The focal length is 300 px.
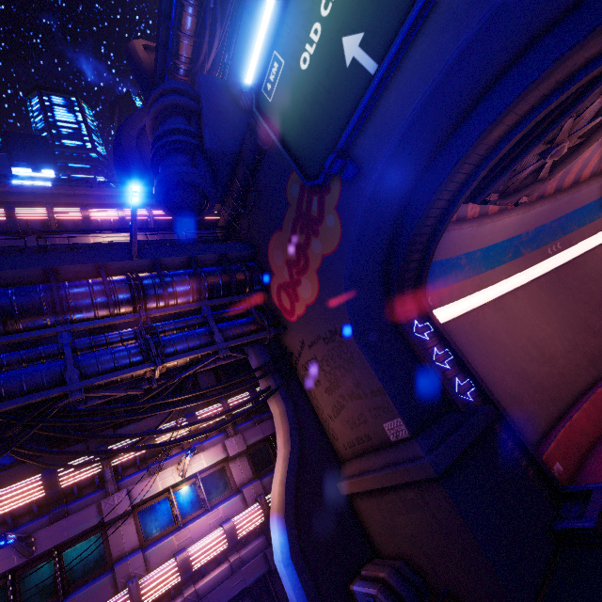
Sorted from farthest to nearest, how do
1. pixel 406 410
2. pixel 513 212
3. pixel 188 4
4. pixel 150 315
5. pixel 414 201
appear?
1. pixel 188 4
2. pixel 513 212
3. pixel 150 315
4. pixel 414 201
5. pixel 406 410

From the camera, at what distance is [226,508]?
12984 millimetres

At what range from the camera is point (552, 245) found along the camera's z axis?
20547mm

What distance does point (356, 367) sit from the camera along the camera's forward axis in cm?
1139

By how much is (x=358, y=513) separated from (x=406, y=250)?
1068cm

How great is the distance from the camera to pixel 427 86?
7.70m

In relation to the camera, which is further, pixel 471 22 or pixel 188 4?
pixel 188 4

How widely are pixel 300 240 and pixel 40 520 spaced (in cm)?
1401

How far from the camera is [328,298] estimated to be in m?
12.0

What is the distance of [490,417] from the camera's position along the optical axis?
10961 millimetres

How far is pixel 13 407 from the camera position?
8789 mm

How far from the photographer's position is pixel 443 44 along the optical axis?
7254mm

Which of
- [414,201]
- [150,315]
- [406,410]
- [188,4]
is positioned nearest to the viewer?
[406,410]

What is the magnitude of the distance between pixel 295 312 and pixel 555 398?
539 inches

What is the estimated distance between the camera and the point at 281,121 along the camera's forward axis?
37.4ft

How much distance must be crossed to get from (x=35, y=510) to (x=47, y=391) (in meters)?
5.06

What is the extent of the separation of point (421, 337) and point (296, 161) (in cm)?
881

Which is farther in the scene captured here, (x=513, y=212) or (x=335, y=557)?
(x=513, y=212)

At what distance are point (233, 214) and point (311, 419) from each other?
11.3 m

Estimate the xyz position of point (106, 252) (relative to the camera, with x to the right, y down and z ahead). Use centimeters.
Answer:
(-765, -191, 1186)

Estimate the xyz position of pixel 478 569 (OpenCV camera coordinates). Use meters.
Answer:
(4.96, 7.51, 8.41)

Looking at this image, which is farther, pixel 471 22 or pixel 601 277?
pixel 601 277

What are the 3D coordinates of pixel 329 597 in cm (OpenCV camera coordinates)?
(98, 1009, 1023)
